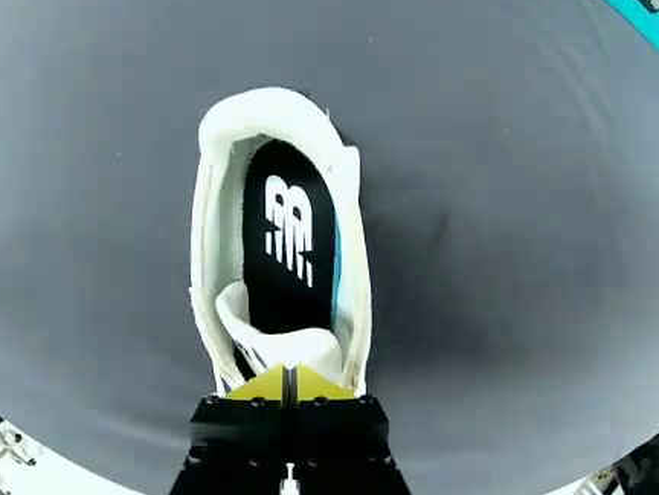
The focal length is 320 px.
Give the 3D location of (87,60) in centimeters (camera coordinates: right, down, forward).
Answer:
(-20.3, -16.5, 18.2)

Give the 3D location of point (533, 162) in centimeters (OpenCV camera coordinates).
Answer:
(17.0, -6.8, 21.9)

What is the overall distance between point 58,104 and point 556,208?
17.57 inches

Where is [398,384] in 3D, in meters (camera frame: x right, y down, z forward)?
(0.059, 0.110, 0.241)

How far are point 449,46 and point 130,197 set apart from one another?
272 millimetres

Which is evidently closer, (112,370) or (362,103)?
(362,103)

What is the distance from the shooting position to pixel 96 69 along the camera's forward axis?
18.5cm

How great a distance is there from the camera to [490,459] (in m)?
0.266

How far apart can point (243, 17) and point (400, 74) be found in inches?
4.89

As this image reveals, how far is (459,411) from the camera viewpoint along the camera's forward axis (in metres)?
0.250

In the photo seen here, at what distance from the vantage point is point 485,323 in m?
0.238

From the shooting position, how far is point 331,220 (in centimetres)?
16.0

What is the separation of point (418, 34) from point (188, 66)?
175 millimetres

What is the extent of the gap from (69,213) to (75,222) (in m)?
0.011

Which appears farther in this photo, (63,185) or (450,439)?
(450,439)

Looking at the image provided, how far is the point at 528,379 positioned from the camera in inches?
9.90

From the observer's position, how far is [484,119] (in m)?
0.212

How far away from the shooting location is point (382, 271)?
225 mm

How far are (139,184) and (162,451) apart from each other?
0.260 meters

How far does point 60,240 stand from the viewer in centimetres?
20.6

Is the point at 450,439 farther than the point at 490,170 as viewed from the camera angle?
Yes
